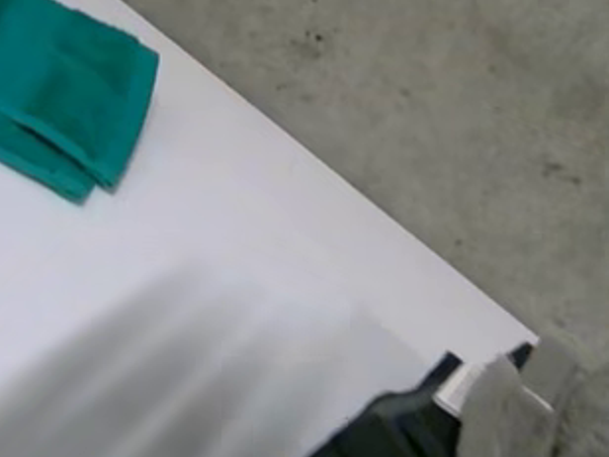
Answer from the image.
In camera coordinates, the point at (455, 226) has a depth of 24.8 inches.
The distance between the lens and the point at (117, 361) is 11.7 inches.
The depth of the point at (265, 256) is 17.3 inches.
